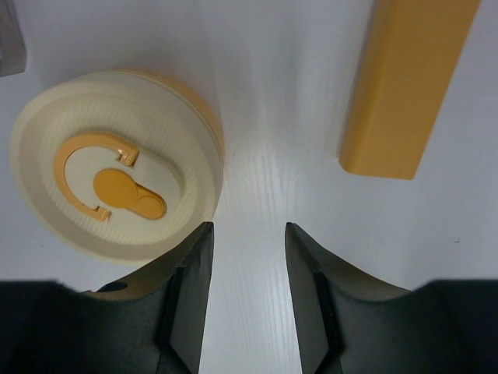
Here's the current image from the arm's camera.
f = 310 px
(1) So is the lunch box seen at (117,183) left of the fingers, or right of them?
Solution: left
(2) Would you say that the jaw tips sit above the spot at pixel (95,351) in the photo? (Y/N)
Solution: Y
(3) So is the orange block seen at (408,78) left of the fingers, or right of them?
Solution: right
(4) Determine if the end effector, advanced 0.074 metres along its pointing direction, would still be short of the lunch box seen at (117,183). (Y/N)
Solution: N
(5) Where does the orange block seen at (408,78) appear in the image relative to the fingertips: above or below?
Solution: above
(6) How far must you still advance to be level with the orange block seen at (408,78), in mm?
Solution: 85 millimetres
